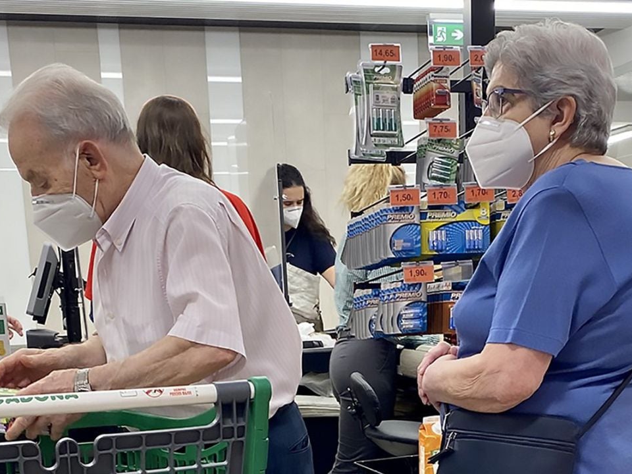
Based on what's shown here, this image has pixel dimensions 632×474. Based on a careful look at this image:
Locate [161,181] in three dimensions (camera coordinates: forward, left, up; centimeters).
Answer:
(116, 28, 10)

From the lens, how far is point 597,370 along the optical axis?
106cm

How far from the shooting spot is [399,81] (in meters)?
2.51

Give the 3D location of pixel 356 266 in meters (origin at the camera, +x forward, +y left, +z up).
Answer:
(2.63, -0.17, -0.12)

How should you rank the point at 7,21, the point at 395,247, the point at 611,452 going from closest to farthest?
the point at 611,452
the point at 395,247
the point at 7,21

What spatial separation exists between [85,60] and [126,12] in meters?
0.54

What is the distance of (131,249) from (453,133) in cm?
160

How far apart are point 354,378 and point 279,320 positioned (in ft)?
4.00

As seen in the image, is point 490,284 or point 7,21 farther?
point 7,21

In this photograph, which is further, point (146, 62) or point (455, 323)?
point (146, 62)

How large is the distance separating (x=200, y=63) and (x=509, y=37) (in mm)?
4334

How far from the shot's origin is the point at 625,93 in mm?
6318

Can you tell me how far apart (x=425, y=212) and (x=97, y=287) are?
56.2 inches

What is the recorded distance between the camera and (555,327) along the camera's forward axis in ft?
3.29

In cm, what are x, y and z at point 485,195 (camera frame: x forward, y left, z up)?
(237, -63, 16)

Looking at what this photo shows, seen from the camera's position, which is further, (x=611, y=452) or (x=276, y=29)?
(x=276, y=29)

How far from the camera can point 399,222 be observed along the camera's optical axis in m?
2.36

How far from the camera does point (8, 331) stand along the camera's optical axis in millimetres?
2483

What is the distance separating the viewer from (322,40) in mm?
5383

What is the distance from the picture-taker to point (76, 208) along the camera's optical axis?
3.82 feet

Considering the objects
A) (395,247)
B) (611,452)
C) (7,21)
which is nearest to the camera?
(611,452)

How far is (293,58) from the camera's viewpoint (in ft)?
17.5

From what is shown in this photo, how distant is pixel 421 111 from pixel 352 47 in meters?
3.11
